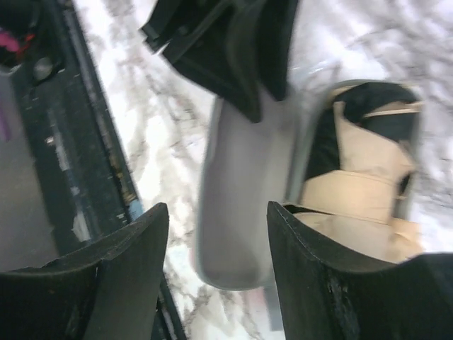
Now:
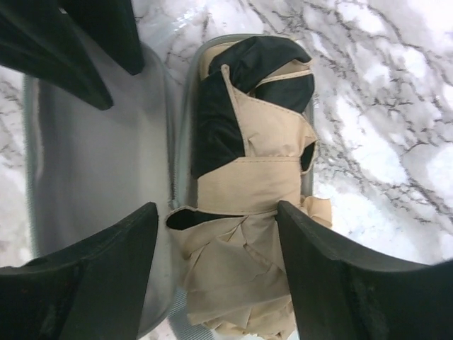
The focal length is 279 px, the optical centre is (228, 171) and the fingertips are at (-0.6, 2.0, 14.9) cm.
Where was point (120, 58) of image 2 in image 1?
[272, 91]
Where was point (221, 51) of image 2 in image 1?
[343, 91]
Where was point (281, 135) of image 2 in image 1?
[376, 159]
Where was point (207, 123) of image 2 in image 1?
[317, 142]
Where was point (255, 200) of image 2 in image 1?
[344, 205]
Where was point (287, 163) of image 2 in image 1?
[378, 183]
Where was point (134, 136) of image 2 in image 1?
[267, 146]
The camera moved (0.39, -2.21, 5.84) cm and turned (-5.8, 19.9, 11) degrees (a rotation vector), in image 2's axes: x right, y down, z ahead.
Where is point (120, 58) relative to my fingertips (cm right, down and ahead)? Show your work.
Match in image 1: (272, 91)
Lens distortion: small
With the camera's turn undone = (272, 91) rotated by (5.8, -19.9, -11) degrees = (154, 60)
Parallax in x = 154 - 120 = 34 px
Pixels from centre = 154 - 228 = -74 px
Depth = (focal length * move right - pixels from centre * move ahead) / parallax = (279 * 0.39 - (-74) * 5.84) / 34 = (108.81 - (-432.16)) / 34 = 540.97 / 34 = 15.9 cm
Right of the camera = (x - centre x) * depth / focal length = (120 - 228) * 15.9 / 279 = -6.2 cm
Down from the camera = (y - centre y) * depth / focal length = (58 - 171) * 15.9 / 279 = -6.4 cm
From the fingertips = (right, down, depth) - fingertips = (-6.2, -6.4, 15.9) - (-0.6, 2.0, 14.9) = (-5.6, -8.4, 1.0) cm
Between the fingers? no
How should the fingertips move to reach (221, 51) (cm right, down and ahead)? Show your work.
Match in image 1: (343, 91)
Lens distortion: small
With the camera's turn undone = (343, 91) rotated by (5.8, -19.9, -11) degrees = (224, 55)
Parallax in y = 55 - 51 = 4 px, too small to triangulate
Estimated depth: about 15.3 cm
Right of the camera = (x - centre x) * depth / focal length = (221 - 228) * 15.3 / 279 = -0.4 cm
Down from the camera = (y - centre y) * depth / focal length = (51 - 171) * 15.3 / 279 = -6.6 cm
From the fingertips = (right, down, depth) - fingertips = (-0.4, -6.6, 15.3) - (-0.6, 2.0, 14.9) = (0.2, -8.6, 0.4) cm
Between the fingers? no
